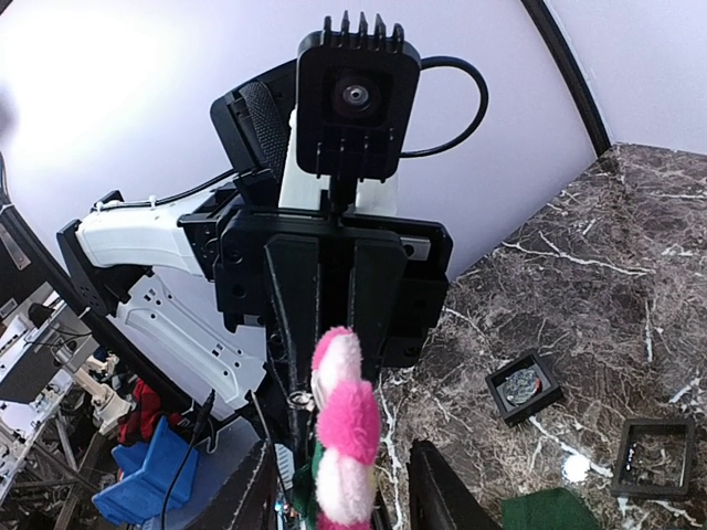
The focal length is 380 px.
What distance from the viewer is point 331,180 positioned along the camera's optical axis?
0.142 metres

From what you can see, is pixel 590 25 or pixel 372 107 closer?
pixel 372 107

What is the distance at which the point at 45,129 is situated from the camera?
48.3 cm

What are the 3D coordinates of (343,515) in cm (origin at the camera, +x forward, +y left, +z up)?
(6.1, 0.0, -4.7)

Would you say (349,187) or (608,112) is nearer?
(349,187)

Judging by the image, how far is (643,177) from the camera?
48.2 cm

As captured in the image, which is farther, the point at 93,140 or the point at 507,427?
the point at 93,140

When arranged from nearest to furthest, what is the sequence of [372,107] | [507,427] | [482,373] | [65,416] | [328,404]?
1. [328,404]
2. [372,107]
3. [507,427]
4. [482,373]
5. [65,416]

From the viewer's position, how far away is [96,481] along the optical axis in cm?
250.9

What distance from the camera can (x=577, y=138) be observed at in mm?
647

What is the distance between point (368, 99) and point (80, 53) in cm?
64.5

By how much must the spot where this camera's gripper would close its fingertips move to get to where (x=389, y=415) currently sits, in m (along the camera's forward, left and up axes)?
(0.387, -0.061, -0.150)

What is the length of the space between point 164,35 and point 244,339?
48.7 cm

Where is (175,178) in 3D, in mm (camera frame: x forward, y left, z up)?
(559, 272, 141)

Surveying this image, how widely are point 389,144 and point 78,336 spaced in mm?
889

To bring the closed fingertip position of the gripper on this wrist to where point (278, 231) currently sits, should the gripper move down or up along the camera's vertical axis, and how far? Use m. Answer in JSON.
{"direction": "up", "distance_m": 0.065}

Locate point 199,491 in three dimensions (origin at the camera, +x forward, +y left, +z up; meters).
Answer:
(0.570, 0.262, -0.411)

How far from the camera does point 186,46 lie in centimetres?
49.4

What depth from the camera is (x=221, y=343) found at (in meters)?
0.427

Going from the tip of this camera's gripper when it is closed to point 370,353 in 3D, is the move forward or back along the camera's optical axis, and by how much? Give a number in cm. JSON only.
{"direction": "forward", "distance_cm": 2.4}

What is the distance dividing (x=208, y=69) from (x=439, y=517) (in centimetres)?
62.2

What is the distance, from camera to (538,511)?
0.254m

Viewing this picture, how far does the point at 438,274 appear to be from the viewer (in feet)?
0.540

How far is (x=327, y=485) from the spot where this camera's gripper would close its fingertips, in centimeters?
3.1

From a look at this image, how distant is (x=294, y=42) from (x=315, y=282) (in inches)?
21.31

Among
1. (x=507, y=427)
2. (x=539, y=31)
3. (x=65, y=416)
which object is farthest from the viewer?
(x=65, y=416)

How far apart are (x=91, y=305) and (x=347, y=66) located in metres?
0.414
